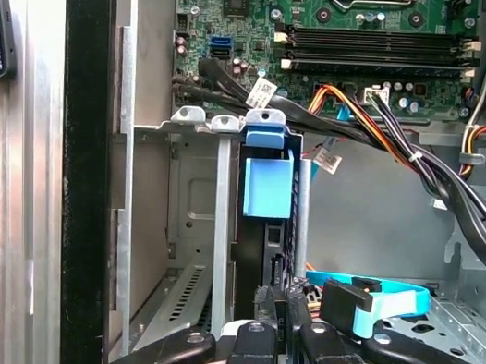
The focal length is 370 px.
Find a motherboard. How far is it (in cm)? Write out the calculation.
Position in the image: (304, 11)
Edge pixels: (176, 28), (476, 28)
Apparent span = 476 - 176 = 300 px
Physical span ≈ 24.2 cm
Distance = focal length * physical span / apparent span = 370 * 24.2 / 300 = 29.8 cm
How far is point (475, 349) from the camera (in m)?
0.222
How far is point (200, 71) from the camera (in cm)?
26.4
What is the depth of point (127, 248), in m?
0.155
